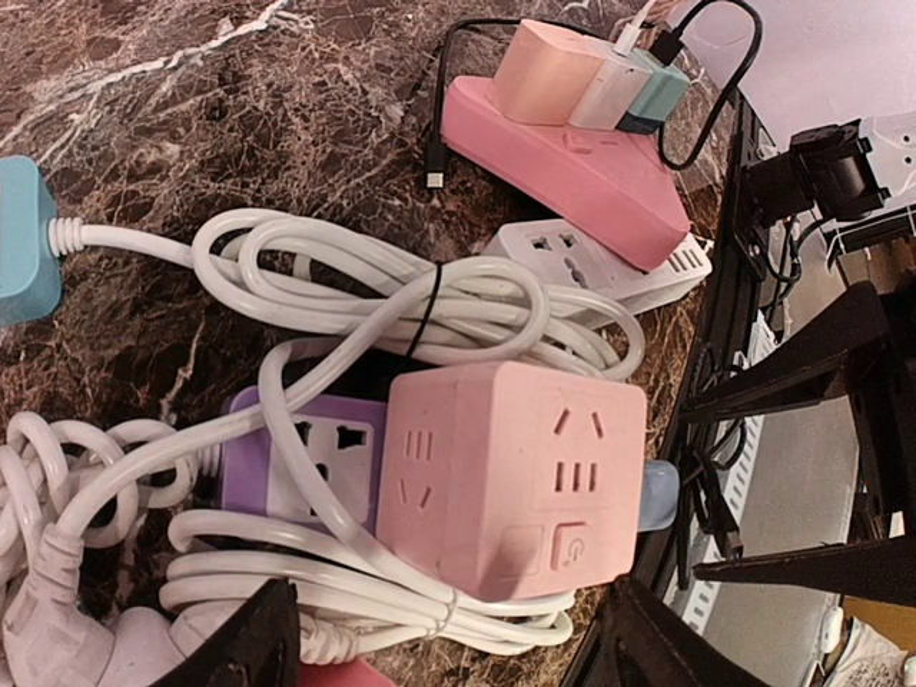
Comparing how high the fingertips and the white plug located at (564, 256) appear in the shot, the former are lower.
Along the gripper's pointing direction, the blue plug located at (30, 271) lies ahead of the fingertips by 4.7 centimeters.
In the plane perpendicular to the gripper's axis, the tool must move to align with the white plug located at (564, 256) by 5.0 centimeters right and 3.7 centimeters up.
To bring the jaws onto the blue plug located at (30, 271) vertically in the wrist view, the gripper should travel 6.3 centimeters up.
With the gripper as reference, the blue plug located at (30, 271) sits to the left.
